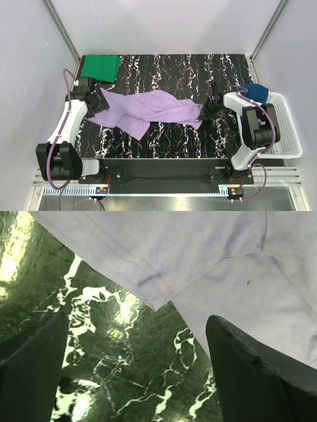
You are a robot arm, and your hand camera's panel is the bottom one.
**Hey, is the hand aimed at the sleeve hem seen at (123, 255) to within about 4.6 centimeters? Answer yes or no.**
No.

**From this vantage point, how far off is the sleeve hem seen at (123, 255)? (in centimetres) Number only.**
25.7

